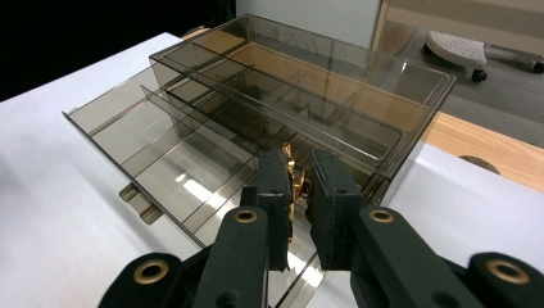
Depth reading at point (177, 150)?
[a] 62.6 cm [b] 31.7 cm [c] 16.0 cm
b
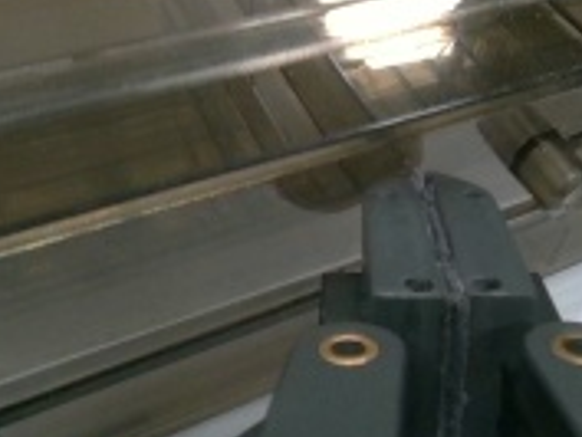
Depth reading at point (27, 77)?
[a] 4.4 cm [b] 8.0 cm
b
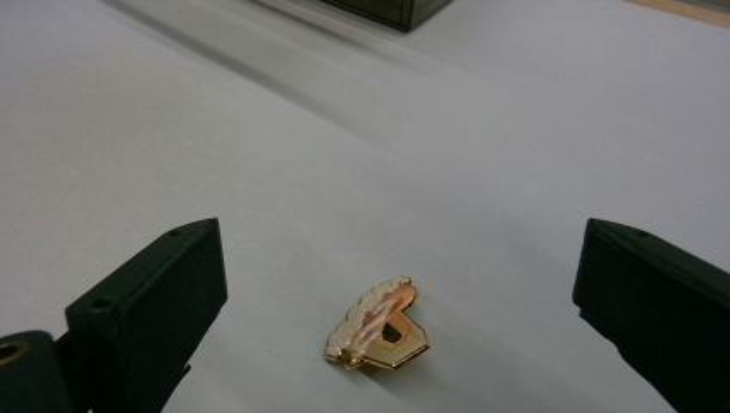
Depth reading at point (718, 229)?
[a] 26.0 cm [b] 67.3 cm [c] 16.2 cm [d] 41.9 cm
c
